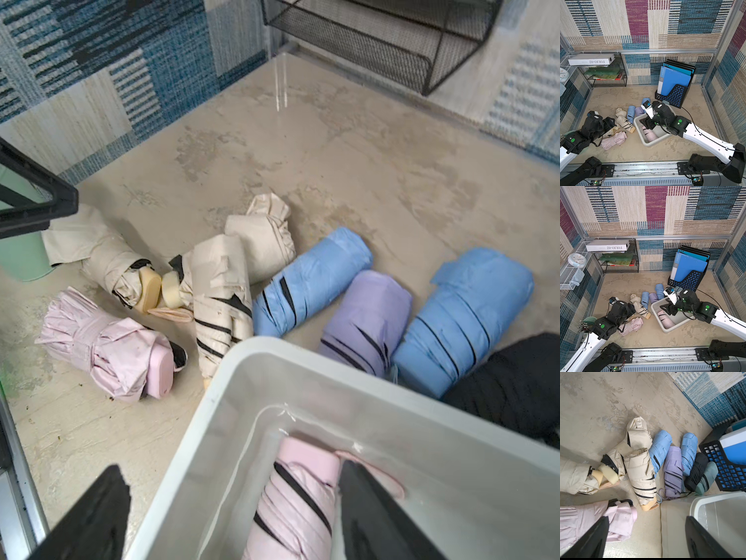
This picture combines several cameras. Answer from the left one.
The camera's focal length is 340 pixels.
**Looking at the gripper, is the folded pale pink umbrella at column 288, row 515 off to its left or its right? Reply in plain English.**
To grasp the folded pale pink umbrella at column 288, row 515, the jaws have to slide right.

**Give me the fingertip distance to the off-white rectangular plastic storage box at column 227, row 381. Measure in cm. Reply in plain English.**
The straight-line distance between the gripper tips and the off-white rectangular plastic storage box at column 227, row 381 is 12.2cm.

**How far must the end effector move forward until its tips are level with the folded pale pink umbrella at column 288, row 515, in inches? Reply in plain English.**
Measured along the approach axis, the fingertips are short of the folded pale pink umbrella at column 288, row 515 by 4.0in.

